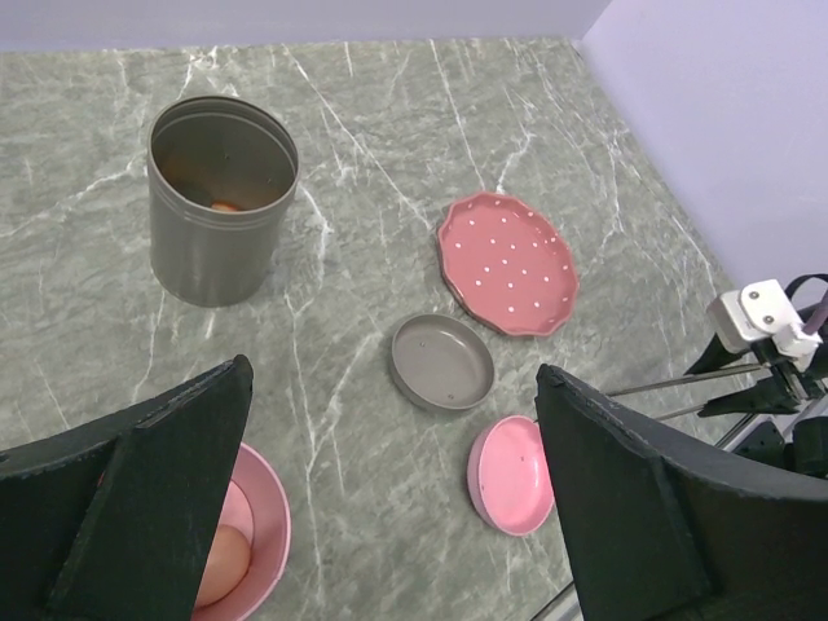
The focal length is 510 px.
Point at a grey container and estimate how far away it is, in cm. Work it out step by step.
Location: (220, 149)
Endpoints: (223, 97), (223, 304)
Span in the image = 304 − 97 = 207 px
Physical span ≈ 17.6 cm
Depth = focal length × physical span / span in the image = 510 × 17.6 / 207 = 43.4 cm
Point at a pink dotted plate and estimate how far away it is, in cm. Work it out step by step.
Location: (507, 261)
Endpoints: (451, 209), (563, 322)
Span in the image = √((563 − 451)² + (322 − 209)²) = 159 px
Physical span ≈ 19.3 cm
Depth = focal length × physical span / span in the image = 510 × 19.3 / 159 = 61.9 cm
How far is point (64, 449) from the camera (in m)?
0.082
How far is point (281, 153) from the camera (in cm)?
40.0
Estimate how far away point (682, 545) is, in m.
0.069
